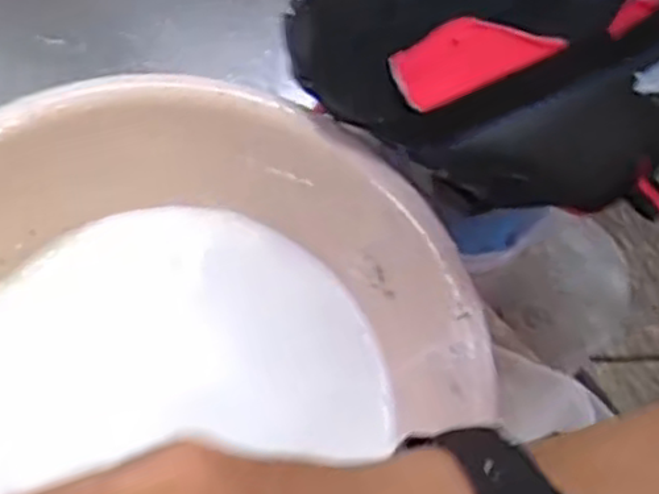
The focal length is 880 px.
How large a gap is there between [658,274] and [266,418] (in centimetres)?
99.3

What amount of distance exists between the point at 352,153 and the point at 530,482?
20.9 cm

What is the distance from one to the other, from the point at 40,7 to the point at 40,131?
20.6cm

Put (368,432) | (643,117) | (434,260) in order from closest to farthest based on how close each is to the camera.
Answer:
(643,117) < (434,260) < (368,432)

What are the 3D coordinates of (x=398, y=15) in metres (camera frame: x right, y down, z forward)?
(0.040, -0.133, 0.509)

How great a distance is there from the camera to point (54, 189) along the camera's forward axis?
1.567ft

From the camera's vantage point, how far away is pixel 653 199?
37.4cm

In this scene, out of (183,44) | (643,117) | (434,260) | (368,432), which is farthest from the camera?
(183,44)

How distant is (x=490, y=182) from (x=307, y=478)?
17.2cm

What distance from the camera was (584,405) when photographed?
1.695 feet

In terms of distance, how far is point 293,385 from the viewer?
498mm

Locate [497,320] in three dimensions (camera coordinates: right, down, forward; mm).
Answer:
(101, 44, 530)

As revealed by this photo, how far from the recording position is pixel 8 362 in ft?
1.583

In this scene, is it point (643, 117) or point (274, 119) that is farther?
point (274, 119)

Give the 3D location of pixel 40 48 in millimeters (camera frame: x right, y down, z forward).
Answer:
(-196, -135, 590)

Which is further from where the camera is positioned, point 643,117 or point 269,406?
point 269,406

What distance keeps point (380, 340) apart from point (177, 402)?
0.408 feet

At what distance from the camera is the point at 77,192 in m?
0.489

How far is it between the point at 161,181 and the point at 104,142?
0.153 ft

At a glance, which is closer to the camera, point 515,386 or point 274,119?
point 274,119

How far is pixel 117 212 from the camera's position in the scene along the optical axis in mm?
509

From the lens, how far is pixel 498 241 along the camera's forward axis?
472mm

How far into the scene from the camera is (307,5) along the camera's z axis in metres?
0.481
